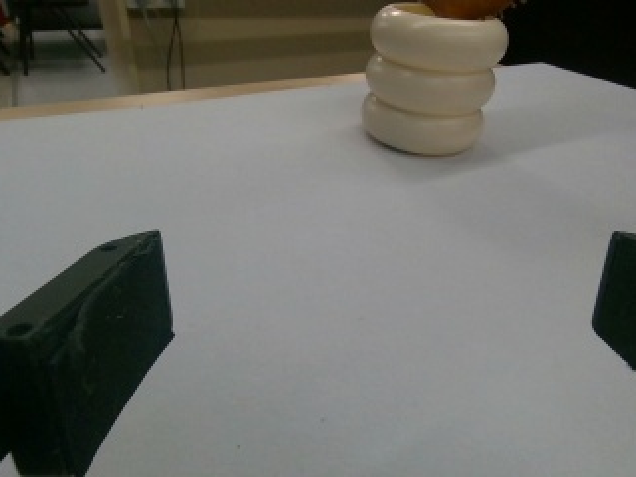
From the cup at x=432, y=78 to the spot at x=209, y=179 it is one hundred seventy-four millimetres.
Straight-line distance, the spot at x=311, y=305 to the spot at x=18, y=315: one hundred forty-six millimetres.
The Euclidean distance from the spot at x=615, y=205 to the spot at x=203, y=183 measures two hundred eighty-eight millimetres.
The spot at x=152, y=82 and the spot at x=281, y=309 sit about one thousand five hundred eleven millimetres from each other.
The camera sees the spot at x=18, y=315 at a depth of sixty-three millimetres.
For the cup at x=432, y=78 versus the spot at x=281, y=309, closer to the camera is the spot at x=281, y=309.
